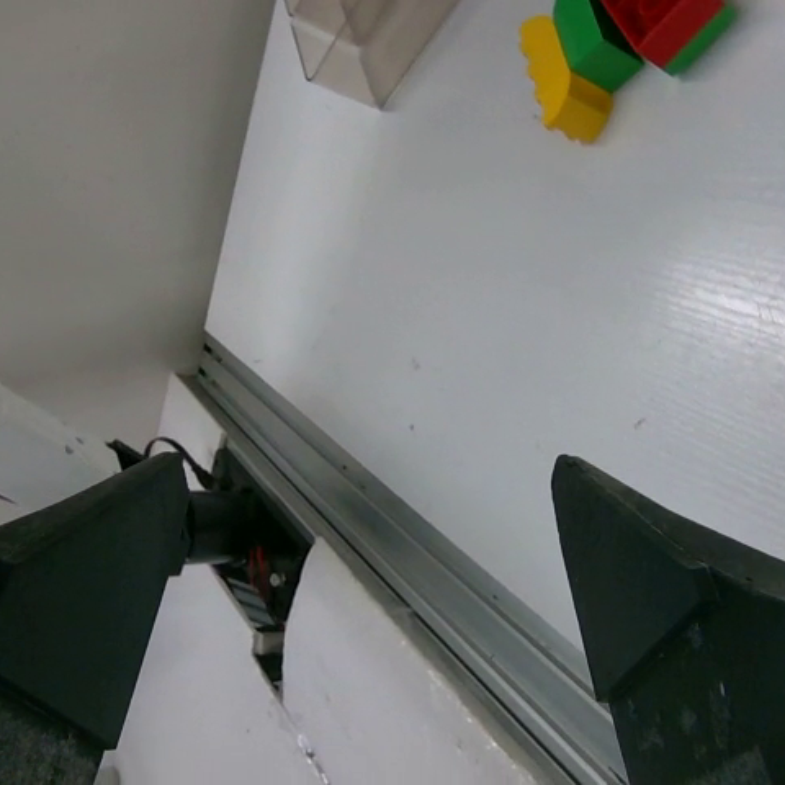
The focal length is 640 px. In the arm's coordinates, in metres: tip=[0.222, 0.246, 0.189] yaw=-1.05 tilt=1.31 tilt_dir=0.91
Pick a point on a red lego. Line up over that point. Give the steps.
Red lego: pixel (659, 28)
Going straight down, the gripper lands at: (739, 499)
Gap right in the image ≈ 0.011 m, ignoring height (the point only appears left of the landing spot because of the viewpoint)
Gap up in the image ≈ 0.186 m
Image right, in the arm's axes = (cos(yaw), sin(yaw)) = (cos(-1.05), sin(-1.05)) = (0.498, -0.867)
Image up, in the arm's axes = (-sin(yaw), cos(yaw)) = (0.867, 0.498)
Move = gap right × image right + gap up × image up = 0.011 × (0.498, -0.867) + 0.186 × (0.867, 0.498) = (0.167, 0.083) m
Goal = tip + move = (0.222, 0.246) + (0.167, 0.083) = (0.389, 0.329) m
Distance to move = √(0.167² + 0.083²) = 0.186 m
Lined up already (within 0.02 m)? 0.186 ≥ 0.02, so no
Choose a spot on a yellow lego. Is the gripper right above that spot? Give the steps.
Yellow lego: pixel (576, 107)
Going straight down, the gripper lands at: (739, 499)
Gap right in the image ≈ -0.038 m
Gap up in the image ≈ 0.182 m
Image right, in the arm's axes = (cos(yaw), sin(yaw)) = (cos(-1.05), sin(-1.05)) = (0.498, -0.867)
Image up, in the arm's axes = (-sin(yaw), cos(yaw)) = (0.867, 0.498)
Move = gap right × image right + gap up × image up = -0.038 × (0.498, -0.867) + 0.182 × (0.867, 0.498) = (0.139, 0.124) m
Goal = tip + move = (0.222, 0.246) + (0.139, 0.124) = (0.361, 0.370) m
Distance to move = √(0.139² + 0.124²) = 0.186 m
Lined up (within 0.02 m)? 0.186 ≥ 0.02, so no
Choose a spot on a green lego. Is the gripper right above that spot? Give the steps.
Green lego: pixel (601, 56)
Going straight down, the gripper lands at: (739, 499)
Gap right in the image ≈ -0.021 m
Gap up in the image ≈ 0.197 m
Image right, in the arm's axes = (cos(yaw), sin(yaw)) = (cos(-1.05), sin(-1.05)) = (0.498, -0.867)
Image up, in the arm's axes = (-sin(yaw), cos(yaw)) = (0.867, 0.498)
Move = gap right × image right + gap up × image up = -0.021 × (0.498, -0.867) + 0.197 × (0.867, 0.498) = (0.160, 0.116) m
Goal = tip + move = (0.222, 0.246) + (0.160, 0.116) = (0.382, 0.362) m
Distance to move = √(0.160² + 0.116²) = 0.198 m
Lined up (within 0.02 m)? 0.198 ≥ 0.02, so no
